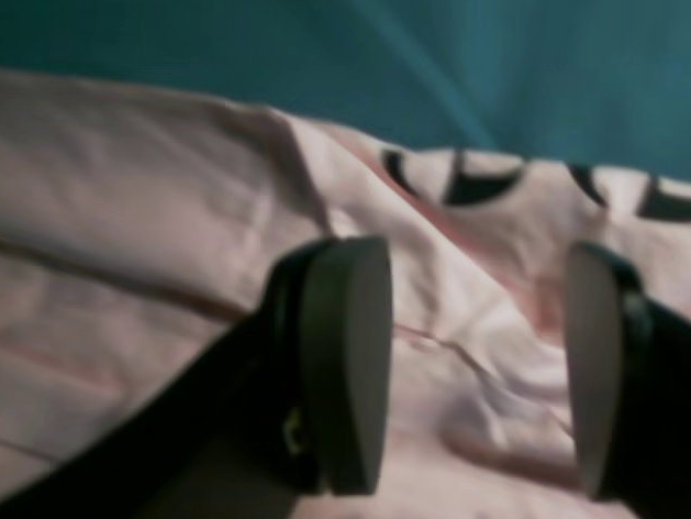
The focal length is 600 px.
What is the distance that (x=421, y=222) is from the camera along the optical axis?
212mm

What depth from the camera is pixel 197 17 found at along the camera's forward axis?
13.09 inches

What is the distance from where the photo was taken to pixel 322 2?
303 mm

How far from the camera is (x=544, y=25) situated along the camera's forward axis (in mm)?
249

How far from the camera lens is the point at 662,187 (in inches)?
7.22

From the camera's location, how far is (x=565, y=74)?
237 millimetres

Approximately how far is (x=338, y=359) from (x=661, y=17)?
219 millimetres

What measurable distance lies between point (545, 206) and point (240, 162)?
0.339 feet

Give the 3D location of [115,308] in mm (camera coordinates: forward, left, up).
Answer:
(234, 79, -18)

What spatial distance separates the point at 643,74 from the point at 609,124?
2.5 centimetres

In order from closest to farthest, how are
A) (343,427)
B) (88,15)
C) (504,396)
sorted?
(343,427)
(504,396)
(88,15)

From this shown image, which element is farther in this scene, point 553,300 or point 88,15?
point 88,15

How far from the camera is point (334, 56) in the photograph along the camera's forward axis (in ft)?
0.95

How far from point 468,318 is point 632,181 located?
70 mm

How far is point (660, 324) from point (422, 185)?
14.6 centimetres

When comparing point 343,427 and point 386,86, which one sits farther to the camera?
point 386,86

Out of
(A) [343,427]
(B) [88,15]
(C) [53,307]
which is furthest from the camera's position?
(B) [88,15]

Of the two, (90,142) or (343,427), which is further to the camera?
(90,142)

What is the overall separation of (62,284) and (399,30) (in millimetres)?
173

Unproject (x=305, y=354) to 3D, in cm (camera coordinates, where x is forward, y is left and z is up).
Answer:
(8.7, 0.5, -1.3)

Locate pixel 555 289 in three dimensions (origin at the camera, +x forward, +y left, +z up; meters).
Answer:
(0.190, -0.069, -0.010)

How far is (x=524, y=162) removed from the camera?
0.21 m

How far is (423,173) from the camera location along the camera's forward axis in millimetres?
221
